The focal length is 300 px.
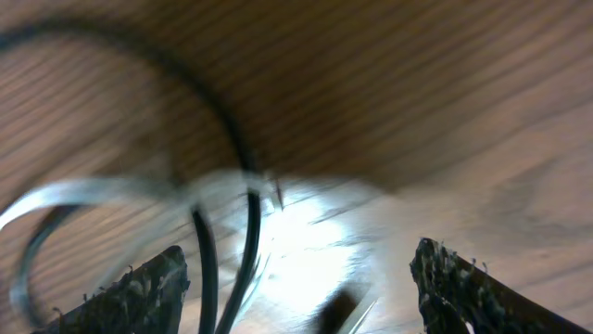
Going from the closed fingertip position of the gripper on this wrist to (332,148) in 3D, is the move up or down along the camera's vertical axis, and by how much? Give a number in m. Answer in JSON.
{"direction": "up", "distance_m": 0.041}

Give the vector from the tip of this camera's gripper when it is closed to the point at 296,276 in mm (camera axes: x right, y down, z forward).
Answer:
(1, 12, 34)

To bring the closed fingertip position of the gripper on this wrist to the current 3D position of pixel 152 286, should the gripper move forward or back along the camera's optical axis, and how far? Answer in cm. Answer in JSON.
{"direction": "back", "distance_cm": 2.0}

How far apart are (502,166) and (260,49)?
0.337 feet

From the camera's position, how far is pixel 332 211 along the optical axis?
121 mm

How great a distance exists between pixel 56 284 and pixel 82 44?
0.100 m

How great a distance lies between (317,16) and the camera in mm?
101

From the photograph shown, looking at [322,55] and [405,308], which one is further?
[405,308]

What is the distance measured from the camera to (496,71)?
107 millimetres

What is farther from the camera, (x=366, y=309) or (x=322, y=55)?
(x=366, y=309)

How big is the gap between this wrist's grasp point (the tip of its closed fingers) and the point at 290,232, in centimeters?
2.9

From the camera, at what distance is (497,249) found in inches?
5.01

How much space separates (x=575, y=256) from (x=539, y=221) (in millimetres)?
26

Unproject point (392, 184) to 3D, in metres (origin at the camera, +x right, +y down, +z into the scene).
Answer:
(0.039, 0.007, 0.118)

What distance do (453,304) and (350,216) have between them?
0.052 m

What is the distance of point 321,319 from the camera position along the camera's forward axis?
0.444 feet

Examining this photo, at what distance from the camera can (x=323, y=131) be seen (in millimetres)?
112

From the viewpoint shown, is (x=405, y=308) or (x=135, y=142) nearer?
(x=135, y=142)

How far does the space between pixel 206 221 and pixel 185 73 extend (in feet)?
0.186

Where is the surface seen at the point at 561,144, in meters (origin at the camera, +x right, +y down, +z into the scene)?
(0.103, -0.008, 0.115)

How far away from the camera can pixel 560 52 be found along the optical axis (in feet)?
0.347

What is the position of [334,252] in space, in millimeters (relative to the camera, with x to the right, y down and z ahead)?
(17, 36, 126)

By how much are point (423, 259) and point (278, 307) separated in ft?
0.234

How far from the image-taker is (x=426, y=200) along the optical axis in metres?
0.120

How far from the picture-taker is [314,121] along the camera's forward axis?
0.111 meters
